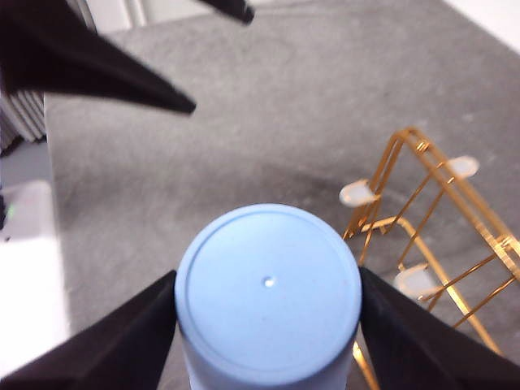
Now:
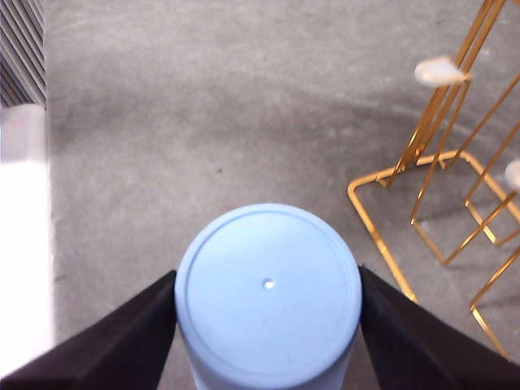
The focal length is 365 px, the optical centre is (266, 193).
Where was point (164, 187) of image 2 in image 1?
[157, 257]
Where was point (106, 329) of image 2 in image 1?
on the gripper
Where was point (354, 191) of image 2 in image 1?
hidden
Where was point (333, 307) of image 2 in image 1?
moved
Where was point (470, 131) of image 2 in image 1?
[407, 199]
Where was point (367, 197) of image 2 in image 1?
hidden
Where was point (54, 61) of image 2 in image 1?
[56, 139]
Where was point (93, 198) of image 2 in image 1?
[99, 270]
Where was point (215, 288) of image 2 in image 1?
moved
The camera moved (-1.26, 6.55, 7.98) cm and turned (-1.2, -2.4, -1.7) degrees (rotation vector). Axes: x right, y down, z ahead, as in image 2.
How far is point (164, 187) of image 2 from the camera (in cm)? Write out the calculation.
Match in image 1: (157, 257)
Lens distortion: small
Corrected for the turn = (157, 257) rotated by (1.2, 2.4, 1.7) degrees = (172, 245)
Shift in y = 245 − 187 = 58 px
Pixels from centre = 245 − 193 = 52 px
Depth = (focal length × move down − pixels from centre × move ahead) / shift = (365 × 6.55 − 52 × 7.98) / 58 = (2390.75 − 414.96) / 58 = 1975.79 / 58 = 34.1 cm
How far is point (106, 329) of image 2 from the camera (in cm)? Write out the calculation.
Match in image 1: it moves with the camera, so can't triangulate
Depth ≈ 8.4 cm
